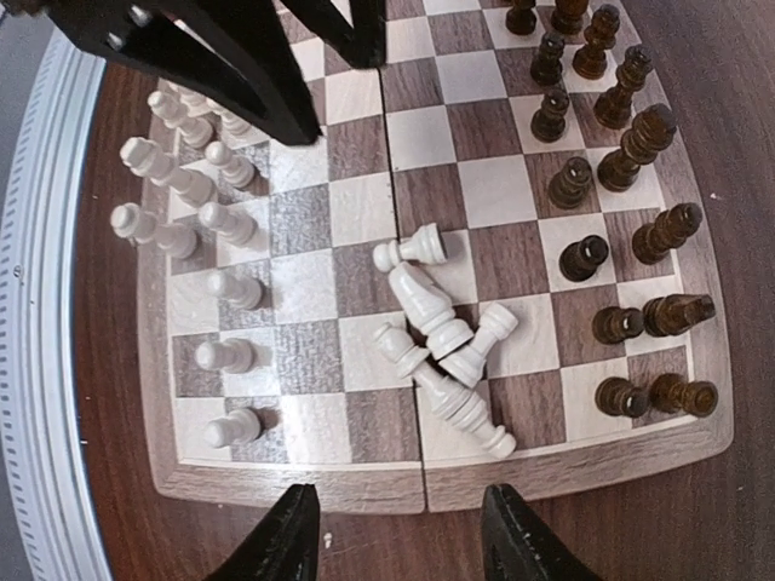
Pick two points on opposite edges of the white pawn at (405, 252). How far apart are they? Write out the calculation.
Real span ≈ 2.8 cm
Endpoints: (374, 263), (442, 241)
Span in the image = √((442 − 374)² + (263 − 241)²) = 71 px
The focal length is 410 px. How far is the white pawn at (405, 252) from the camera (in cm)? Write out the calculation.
Depth = focal length × real span ÷ span in the image = 410 × 2.8 ÷ 71 = 16.2 cm
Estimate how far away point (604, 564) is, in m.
0.155
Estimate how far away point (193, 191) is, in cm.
18.0
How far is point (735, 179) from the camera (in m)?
0.170
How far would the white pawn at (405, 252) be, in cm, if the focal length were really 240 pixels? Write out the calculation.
Depth = focal length × real span ÷ span in the image = 240 × 2.8 ÷ 71 = 9.5 cm
